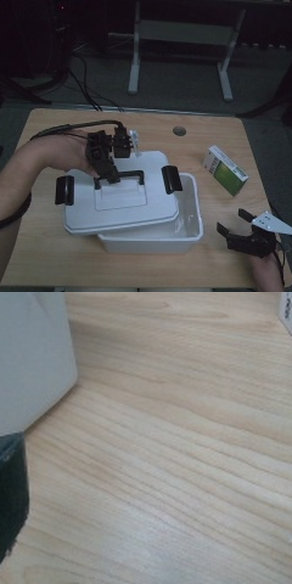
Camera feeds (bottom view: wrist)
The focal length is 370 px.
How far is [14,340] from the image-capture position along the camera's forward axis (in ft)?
0.546

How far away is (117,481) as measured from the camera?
171 mm

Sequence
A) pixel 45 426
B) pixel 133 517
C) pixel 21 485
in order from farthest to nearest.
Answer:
pixel 45 426 > pixel 133 517 > pixel 21 485

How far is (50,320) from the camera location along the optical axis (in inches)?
7.19

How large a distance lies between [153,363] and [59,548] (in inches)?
5.34

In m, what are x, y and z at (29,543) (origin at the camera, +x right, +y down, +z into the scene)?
(-0.047, 0.043, 0.150)

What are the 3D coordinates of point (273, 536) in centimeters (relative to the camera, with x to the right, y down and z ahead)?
(5.0, 3.8, 14.5)

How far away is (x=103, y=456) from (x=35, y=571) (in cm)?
6.3

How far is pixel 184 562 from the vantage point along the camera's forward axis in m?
0.140

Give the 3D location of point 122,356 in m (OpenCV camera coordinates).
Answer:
(-0.016, -0.054, 0.249)

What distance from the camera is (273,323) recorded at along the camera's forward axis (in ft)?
0.874

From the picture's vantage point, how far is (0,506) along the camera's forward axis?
0.268 ft

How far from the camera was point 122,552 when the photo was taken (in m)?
0.145

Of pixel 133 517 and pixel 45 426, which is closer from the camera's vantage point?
pixel 133 517

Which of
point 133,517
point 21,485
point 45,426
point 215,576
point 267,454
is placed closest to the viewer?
point 21,485

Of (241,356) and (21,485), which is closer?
(21,485)

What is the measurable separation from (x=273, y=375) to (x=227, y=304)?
99mm

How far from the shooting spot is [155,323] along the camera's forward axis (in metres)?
0.279

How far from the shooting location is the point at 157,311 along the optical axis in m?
0.293

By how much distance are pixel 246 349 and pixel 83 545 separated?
0.544 ft

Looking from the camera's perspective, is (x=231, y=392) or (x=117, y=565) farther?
(x=231, y=392)

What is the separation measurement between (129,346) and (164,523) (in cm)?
14.4
